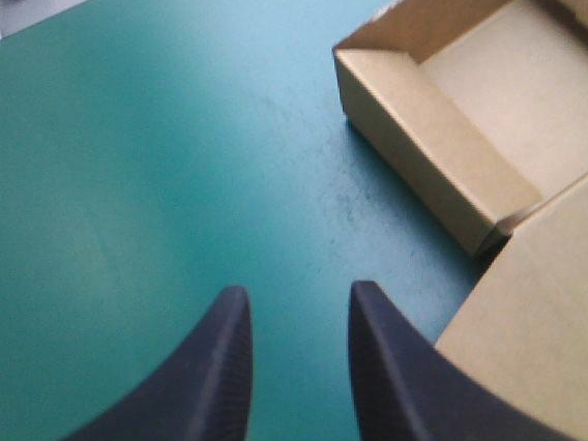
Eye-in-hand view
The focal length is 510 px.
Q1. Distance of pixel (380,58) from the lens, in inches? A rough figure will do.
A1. 17 in

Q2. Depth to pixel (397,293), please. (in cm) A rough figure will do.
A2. 43 cm

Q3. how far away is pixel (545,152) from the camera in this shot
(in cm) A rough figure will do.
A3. 44 cm

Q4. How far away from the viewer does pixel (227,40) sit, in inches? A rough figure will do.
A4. 22 in

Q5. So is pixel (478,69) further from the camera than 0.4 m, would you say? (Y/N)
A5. Y

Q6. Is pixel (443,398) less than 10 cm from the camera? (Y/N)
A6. Y

